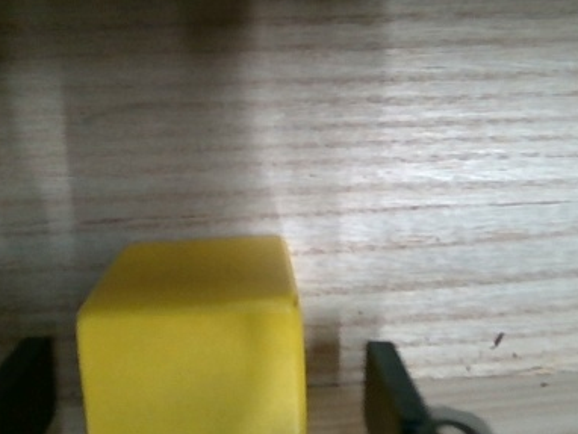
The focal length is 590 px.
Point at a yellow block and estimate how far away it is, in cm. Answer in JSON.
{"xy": [191, 327], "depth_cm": 12.5}
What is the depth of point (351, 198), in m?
0.170
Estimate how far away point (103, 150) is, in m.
0.168
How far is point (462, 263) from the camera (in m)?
0.173
